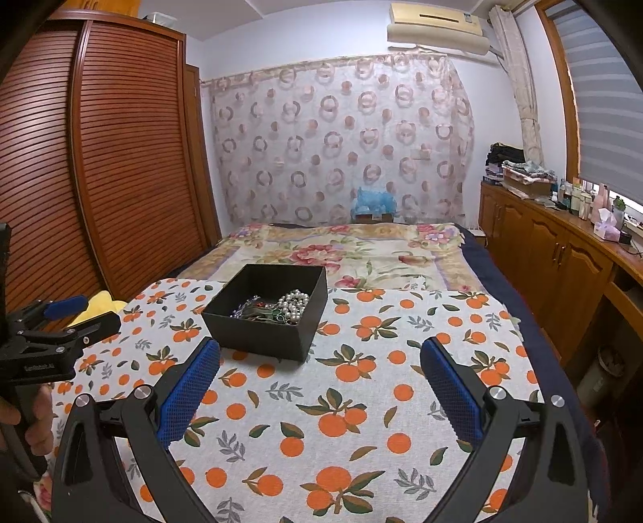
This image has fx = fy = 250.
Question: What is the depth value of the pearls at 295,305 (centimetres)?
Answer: about 32.4 cm

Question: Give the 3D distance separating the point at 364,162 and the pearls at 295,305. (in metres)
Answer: about 1.911 m

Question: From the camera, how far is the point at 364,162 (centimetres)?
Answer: about 192.6 cm

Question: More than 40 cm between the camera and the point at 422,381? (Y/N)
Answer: N

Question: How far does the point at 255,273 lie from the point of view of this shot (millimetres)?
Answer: about 377 mm

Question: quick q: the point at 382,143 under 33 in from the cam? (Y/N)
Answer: N

